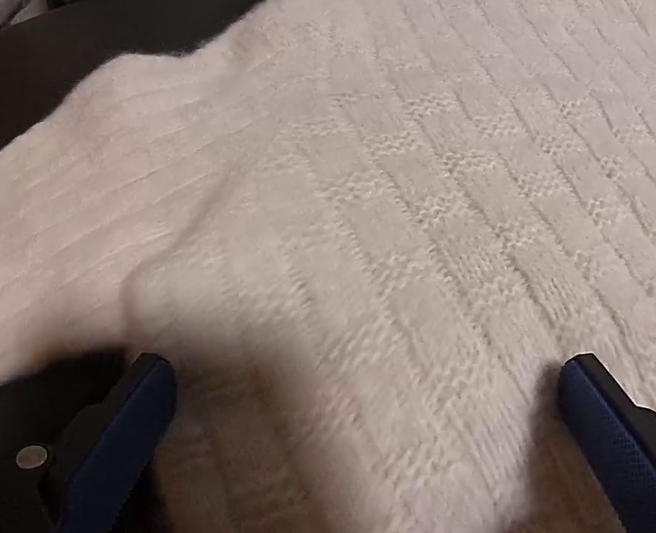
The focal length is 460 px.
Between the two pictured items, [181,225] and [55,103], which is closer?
[181,225]

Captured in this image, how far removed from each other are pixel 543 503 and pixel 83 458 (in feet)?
0.32

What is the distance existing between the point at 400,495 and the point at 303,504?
0.02m

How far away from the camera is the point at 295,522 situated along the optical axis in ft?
0.32

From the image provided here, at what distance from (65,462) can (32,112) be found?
0.25m

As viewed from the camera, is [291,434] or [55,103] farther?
[55,103]

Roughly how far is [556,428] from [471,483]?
26 millimetres

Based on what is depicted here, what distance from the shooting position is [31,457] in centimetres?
6.8

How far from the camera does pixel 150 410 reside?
9.8cm

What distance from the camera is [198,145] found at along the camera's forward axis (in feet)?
0.59

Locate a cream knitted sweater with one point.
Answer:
[446,145]

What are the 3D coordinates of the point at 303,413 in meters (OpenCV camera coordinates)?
(-0.006, 0.037, 0.114)

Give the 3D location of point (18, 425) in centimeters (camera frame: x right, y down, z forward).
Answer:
(-10.6, 5.6, 12.6)

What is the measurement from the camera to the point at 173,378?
0.11 meters

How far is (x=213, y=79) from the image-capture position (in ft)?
0.67

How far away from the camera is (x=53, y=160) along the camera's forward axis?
0.18m

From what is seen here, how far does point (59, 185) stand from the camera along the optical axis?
174mm

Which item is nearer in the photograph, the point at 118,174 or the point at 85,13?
the point at 118,174
